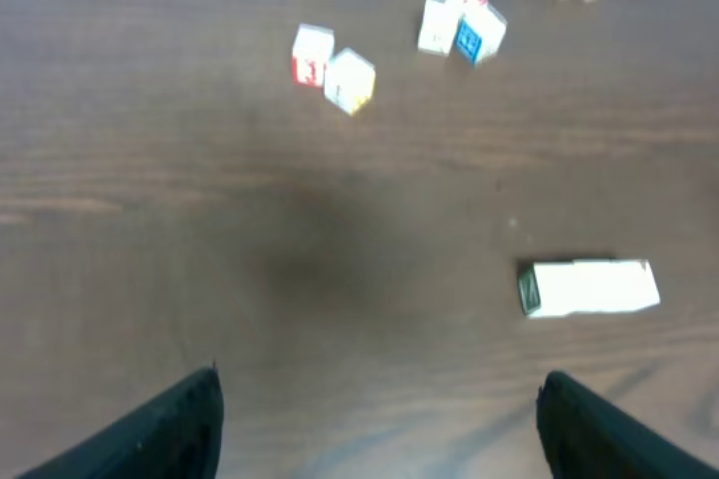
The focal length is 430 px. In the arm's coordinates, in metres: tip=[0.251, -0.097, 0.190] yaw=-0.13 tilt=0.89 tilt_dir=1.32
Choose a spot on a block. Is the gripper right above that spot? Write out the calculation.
Block: pixel (314, 39)
Going straight down, the gripper lands at: (334, 418)
Error right in the picture: about -0.033 m
Error up in the picture: about 0.288 m
Picture right, in the arm's axes = (cos(yaw), sin(yaw)) = (cos(-0.13), sin(-0.13)) = (0.992, -0.130)
Picture up, in the arm's axes = (-sin(yaw), cos(yaw)) = (0.130, 0.992)
Move = error right * picture right + error up * picture up = -0.033 * (0.992, -0.130) + 0.288 * (0.130, 0.992) = (0.005, 0.290) m
Target = tip + move = (0.251, -0.097) + (0.005, 0.290) = (0.256, 0.193) m
Length of the move = sqrt(0.005^2 + 0.290^2) = 0.290 m
Lined up (within 0.02 m)? 0.290 >= 0.02, so no
